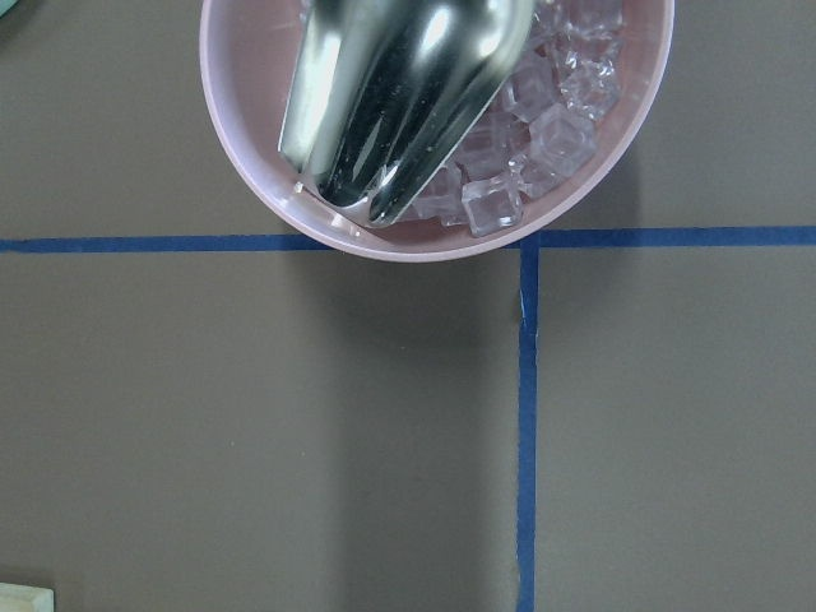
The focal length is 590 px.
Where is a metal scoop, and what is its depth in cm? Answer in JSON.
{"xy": [395, 88], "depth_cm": 26.8}
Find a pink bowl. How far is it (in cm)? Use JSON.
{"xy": [254, 166], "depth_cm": 26.9}
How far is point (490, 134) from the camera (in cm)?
28.6
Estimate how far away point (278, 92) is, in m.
0.312
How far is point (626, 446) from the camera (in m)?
0.321
